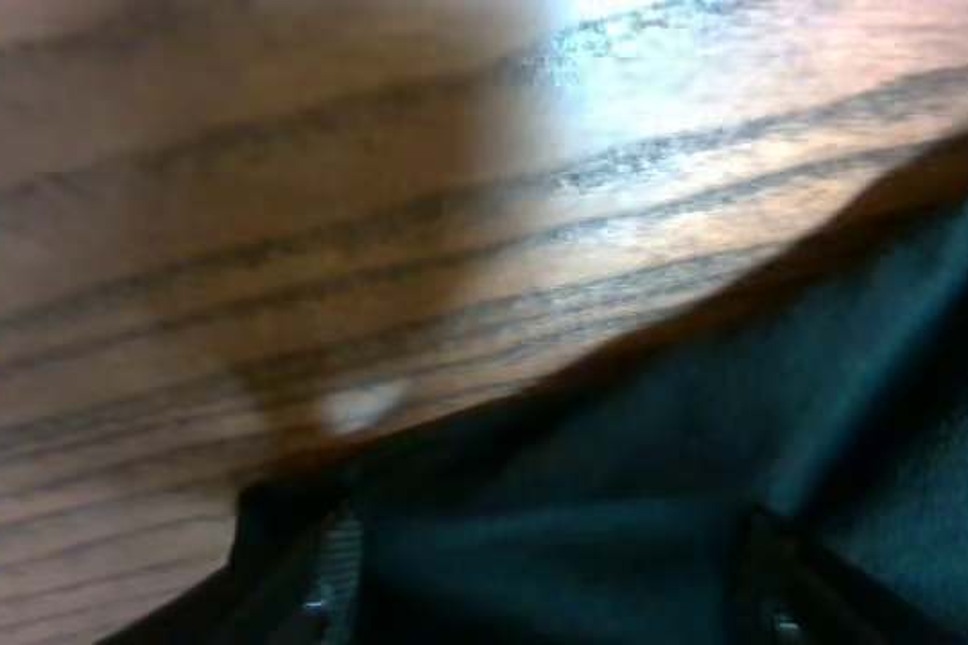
Relative to the gripper, the black garment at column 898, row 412 is on the right.
The gripper's remaining advance to be level with the black garment is 1 cm.
